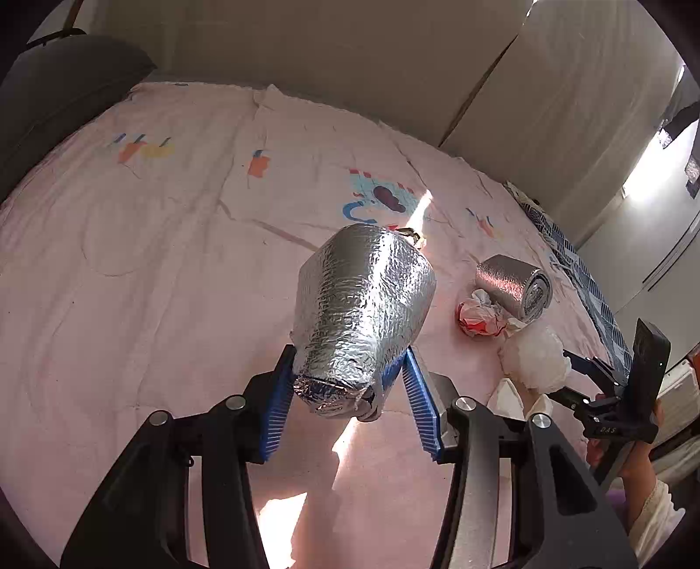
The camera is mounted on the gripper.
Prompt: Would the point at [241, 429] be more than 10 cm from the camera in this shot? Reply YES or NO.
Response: NO

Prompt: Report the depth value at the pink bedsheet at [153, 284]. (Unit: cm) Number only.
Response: 15.2

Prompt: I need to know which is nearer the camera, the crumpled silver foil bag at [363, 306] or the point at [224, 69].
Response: crumpled silver foil bag at [363, 306]

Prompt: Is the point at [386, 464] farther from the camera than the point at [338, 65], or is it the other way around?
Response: point at [338, 65]

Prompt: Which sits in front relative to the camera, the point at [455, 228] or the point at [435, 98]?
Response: point at [455, 228]

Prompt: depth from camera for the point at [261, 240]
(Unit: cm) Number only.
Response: 21.8

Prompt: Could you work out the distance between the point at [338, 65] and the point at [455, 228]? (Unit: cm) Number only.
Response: 54.8

